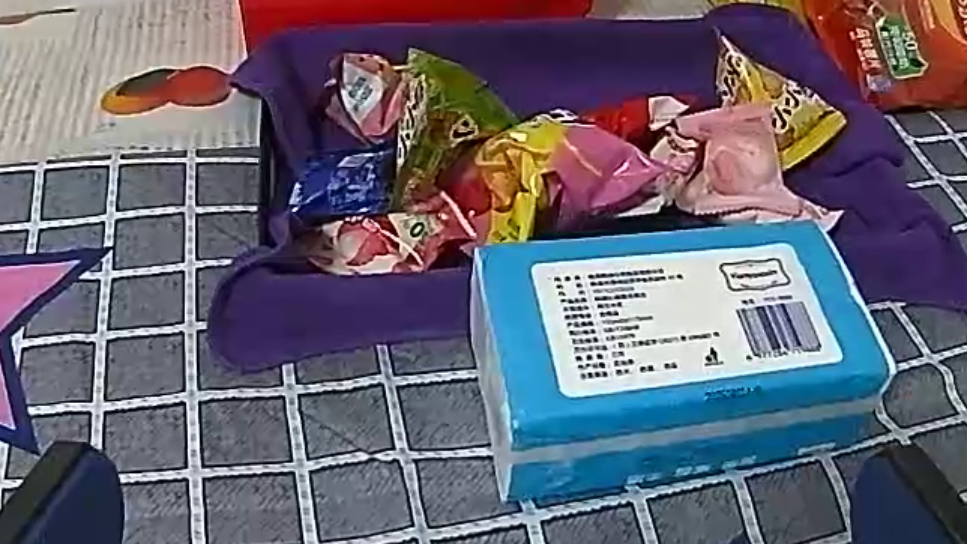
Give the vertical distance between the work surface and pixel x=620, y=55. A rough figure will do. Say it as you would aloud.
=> Twenty millimetres
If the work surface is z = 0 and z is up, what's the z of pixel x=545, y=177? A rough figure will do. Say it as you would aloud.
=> Fifty-five millimetres
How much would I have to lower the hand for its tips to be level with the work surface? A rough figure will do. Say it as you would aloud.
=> One hundred ninety-nine millimetres
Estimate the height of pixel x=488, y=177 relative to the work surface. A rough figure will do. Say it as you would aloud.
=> Forty-one millimetres
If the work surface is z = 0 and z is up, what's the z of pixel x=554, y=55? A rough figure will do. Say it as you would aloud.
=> Twenty-one millimetres
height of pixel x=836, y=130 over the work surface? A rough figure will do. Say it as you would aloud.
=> Twenty-six millimetres
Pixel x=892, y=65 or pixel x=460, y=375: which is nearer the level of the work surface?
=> Pixel x=460, y=375
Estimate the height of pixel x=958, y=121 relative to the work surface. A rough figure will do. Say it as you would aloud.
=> Zero millimetres
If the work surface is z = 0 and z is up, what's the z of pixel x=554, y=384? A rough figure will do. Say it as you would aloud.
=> Fifty-two millimetres
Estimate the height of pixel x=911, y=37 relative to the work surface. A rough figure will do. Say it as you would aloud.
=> Forty-seven millimetres
